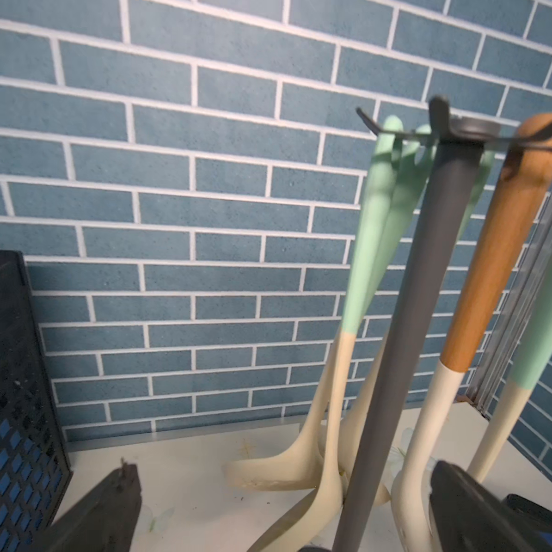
Would a 3 cm advance of the TCP along its approach vector fall short of the wood-handled skimmer near <494, 247>? Return a boolean.
True
how far is the kitchen utensil rack near <416, 309> in front of gripper along the direction its pointing
Use cm.
7 cm.
In the gripper's frame, what is the left/right and up/down move toward the wood-handled skimmer near <494, 247> (cm)?
10 cm to the right, 4 cm up.
Operator question: is the kitchen utensil rack near <416, 309> to the gripper's left in this view? Return a boolean.
False
Is moving up or moving down in the wrist cam view what aims the gripper at the kitchen utensil rack near <416, 309>?
Up.
